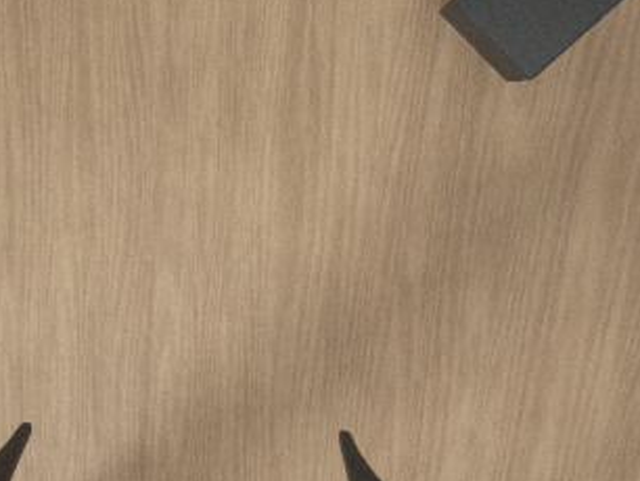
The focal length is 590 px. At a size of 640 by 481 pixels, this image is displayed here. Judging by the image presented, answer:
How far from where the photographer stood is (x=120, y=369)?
311 millimetres

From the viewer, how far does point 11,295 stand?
0.305 metres

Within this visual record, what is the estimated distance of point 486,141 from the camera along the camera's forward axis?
0.271 m

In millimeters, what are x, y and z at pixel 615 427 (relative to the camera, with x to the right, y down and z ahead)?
(131, 85, 299)

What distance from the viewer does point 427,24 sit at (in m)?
0.260

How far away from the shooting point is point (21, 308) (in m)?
0.306

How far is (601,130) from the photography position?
26.8 cm

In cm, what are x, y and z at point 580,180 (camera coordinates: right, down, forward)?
(10.8, -2.6, 27.3)

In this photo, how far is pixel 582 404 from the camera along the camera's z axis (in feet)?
0.976

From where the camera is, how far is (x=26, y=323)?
12.14 inches

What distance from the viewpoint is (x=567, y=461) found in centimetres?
30.5
